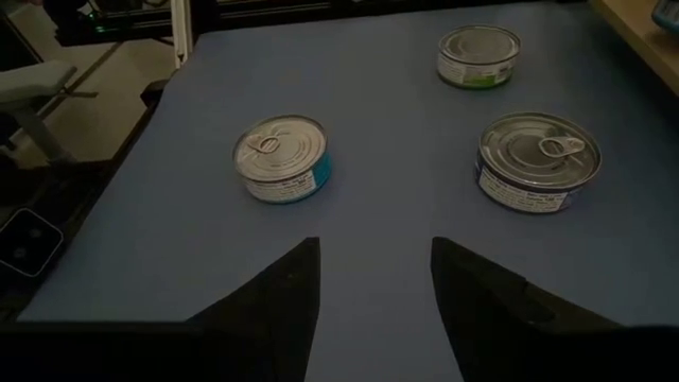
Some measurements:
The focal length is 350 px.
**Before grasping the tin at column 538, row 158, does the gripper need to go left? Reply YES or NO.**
NO

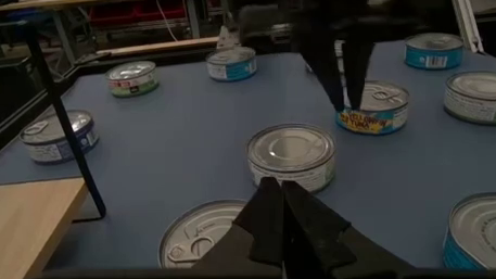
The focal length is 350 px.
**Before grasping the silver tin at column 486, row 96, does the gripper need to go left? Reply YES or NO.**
NO

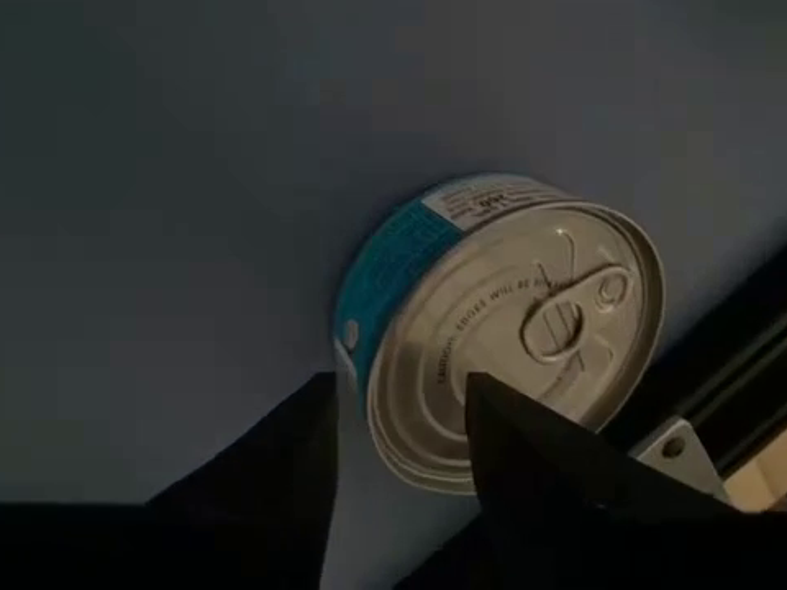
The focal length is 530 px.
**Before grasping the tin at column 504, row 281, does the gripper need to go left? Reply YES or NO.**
NO

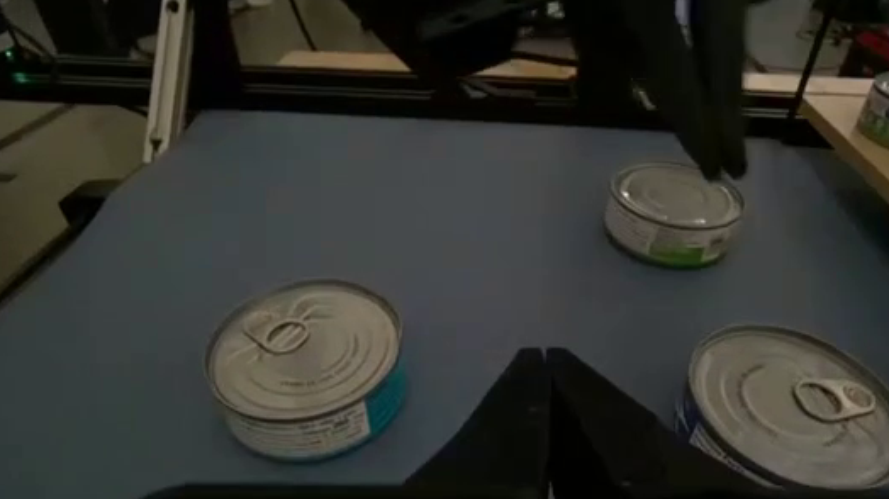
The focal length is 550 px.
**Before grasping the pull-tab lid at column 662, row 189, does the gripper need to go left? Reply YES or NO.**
NO

